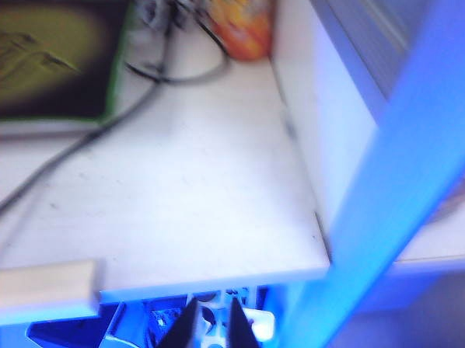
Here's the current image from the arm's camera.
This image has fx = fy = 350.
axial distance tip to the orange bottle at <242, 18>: 41 centimetres
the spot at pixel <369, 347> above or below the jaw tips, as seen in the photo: below
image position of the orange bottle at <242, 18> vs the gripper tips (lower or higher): higher
